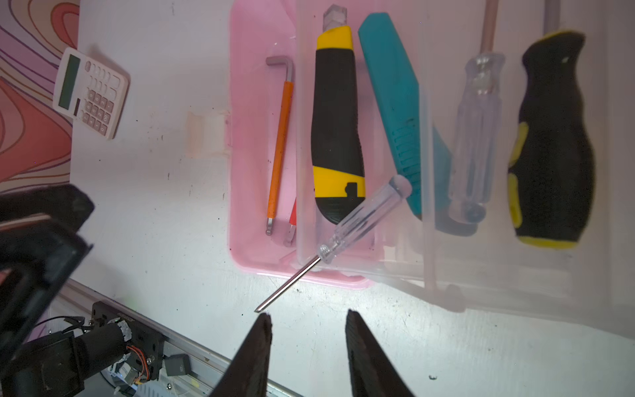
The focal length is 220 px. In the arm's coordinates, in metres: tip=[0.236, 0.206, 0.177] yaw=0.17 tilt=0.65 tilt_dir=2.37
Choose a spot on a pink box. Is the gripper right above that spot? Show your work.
Pink box: at (247, 103)
Spot straight below the gripper: (341, 278)
Gap right in the image ≈ -0.120 m
Gap up in the image ≈ 0.162 m
Image right, in the arm's axes = (cos(yaw), sin(yaw)) = (cos(0.17), sin(0.17)) = (0.986, 0.169)
Image up, in the arm's axes = (-sin(yaw), cos(yaw)) = (-0.169, 0.986)
Move = gap right * image right + gap up * image up = -0.120 * (0.986, 0.169) + 0.162 * (-0.169, 0.986) = (-0.146, 0.139) m
New position = tip + move = (0.236, 0.206) + (-0.146, 0.139) = (0.090, 0.345) m
Distance to move = sqrt((-0.146)^2 + 0.139^2) = 0.202 m
Lined up (within 0.02 m)? 0.202 >= 0.02, so no
